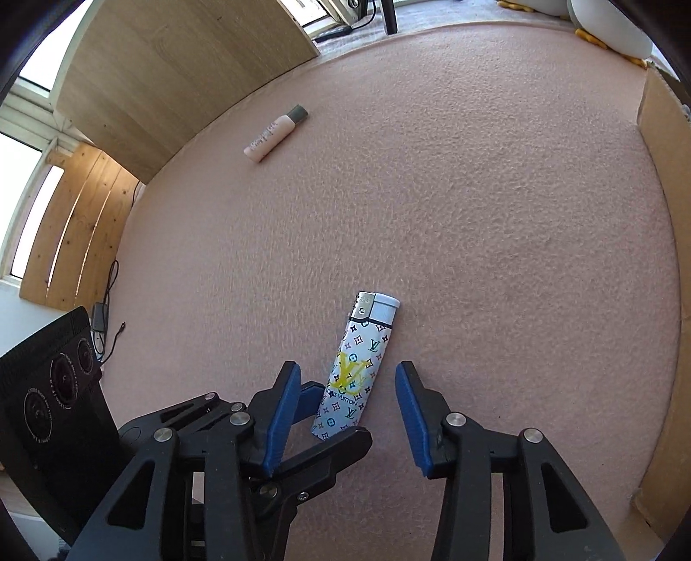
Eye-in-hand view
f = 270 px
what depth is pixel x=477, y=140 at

About 129 millimeters

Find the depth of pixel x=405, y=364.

About 112 millimeters

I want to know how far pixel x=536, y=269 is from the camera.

About 103 millimeters

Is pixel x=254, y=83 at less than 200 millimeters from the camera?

No

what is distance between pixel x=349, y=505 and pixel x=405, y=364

About 90 millimeters

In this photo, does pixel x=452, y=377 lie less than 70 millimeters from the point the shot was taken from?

No

